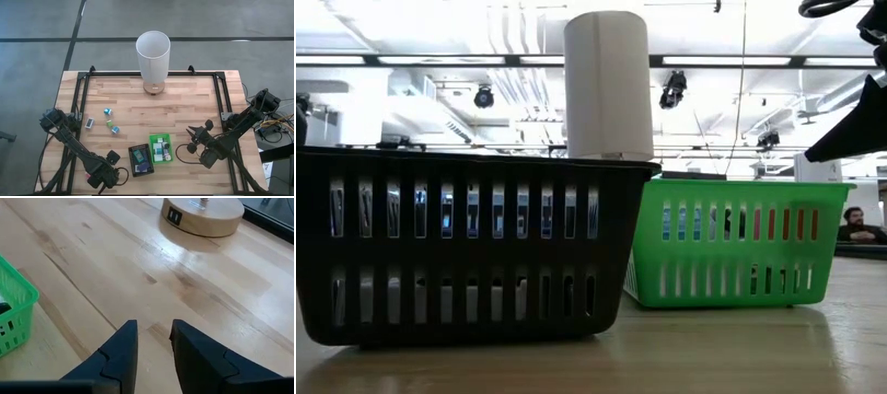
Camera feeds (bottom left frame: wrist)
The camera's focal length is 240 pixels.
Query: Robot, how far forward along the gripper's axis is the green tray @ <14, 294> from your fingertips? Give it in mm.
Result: The remaining forward travel before the fingers are even with the green tray @ <14, 294> is 93 mm.
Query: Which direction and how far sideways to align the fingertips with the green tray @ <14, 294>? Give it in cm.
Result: The lateral offset of the green tray @ <14, 294> from the gripper fingertips is 11.5 cm to the left.
